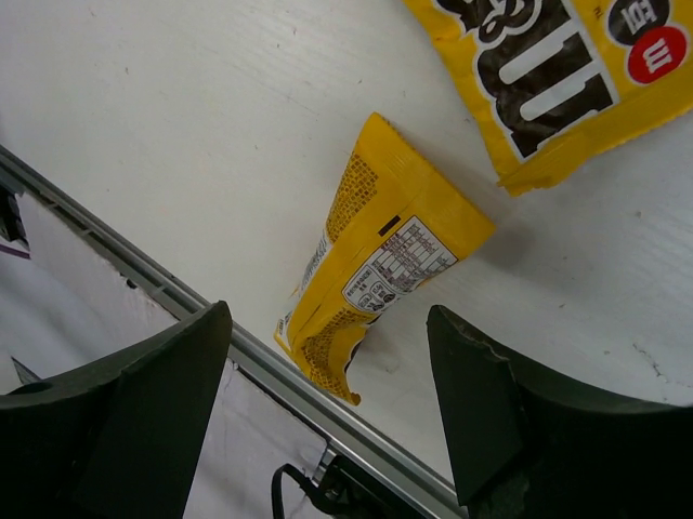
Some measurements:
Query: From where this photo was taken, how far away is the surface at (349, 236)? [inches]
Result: 6.7
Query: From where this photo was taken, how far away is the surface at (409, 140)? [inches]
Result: 6.4
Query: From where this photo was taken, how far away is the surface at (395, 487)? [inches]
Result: 10.8
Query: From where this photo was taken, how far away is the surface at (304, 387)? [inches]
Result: 11.3
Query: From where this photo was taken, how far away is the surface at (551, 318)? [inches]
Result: 6.5
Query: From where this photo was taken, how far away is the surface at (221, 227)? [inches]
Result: 10.0
